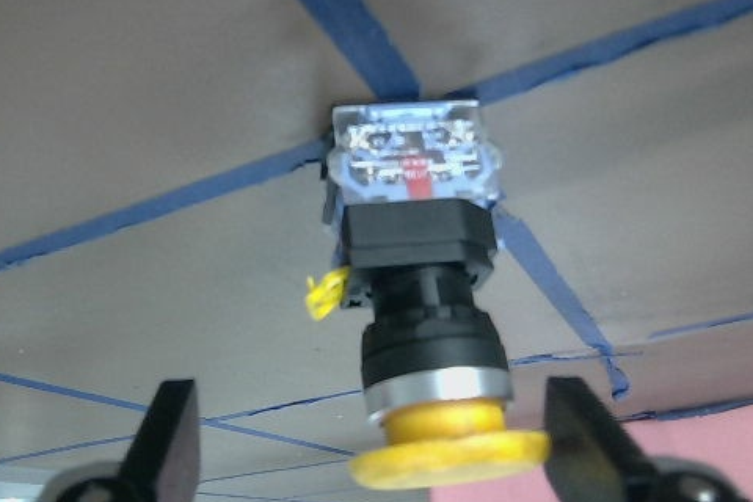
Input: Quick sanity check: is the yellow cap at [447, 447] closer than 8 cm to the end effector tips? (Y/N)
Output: Y.
